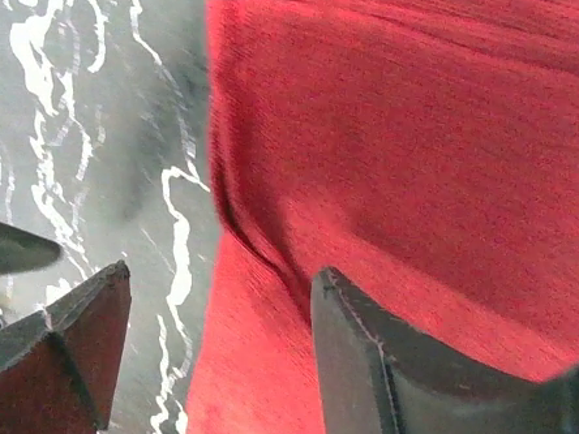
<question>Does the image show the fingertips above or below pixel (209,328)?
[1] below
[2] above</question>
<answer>[2] above</answer>
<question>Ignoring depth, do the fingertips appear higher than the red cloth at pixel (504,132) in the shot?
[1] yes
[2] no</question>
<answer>[2] no</answer>
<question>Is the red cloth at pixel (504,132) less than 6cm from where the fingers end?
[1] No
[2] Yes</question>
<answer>[1] No</answer>
